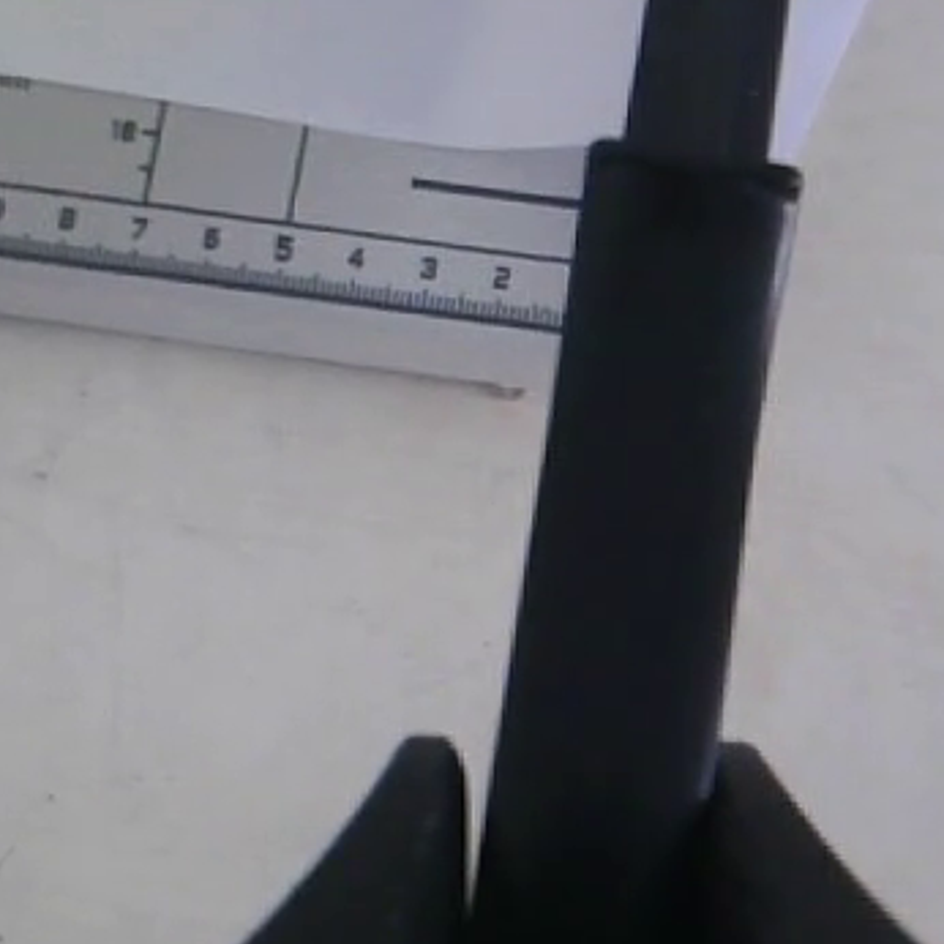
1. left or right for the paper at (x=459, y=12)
That's left.
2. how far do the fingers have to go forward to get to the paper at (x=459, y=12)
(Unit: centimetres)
9.2 centimetres forward.
